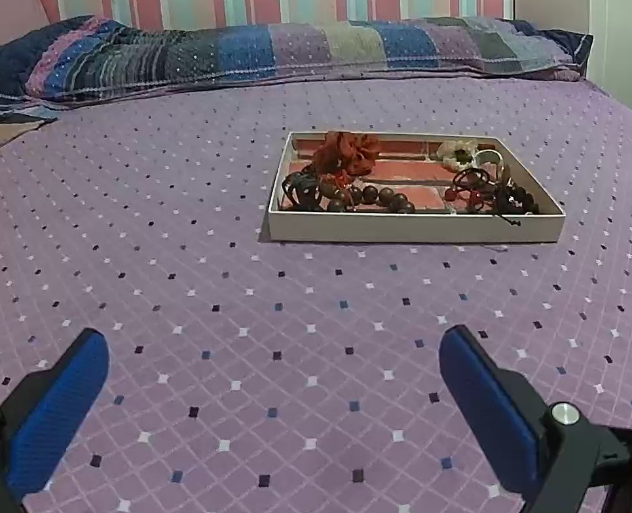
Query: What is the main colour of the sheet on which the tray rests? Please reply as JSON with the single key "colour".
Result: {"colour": "purple"}
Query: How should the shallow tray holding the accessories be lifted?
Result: It should be kept level while it is lifted, so that the loose items inside do not slide out.
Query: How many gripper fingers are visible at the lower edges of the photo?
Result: Two gripper fingers
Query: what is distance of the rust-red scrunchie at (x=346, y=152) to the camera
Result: approximately 52.2cm
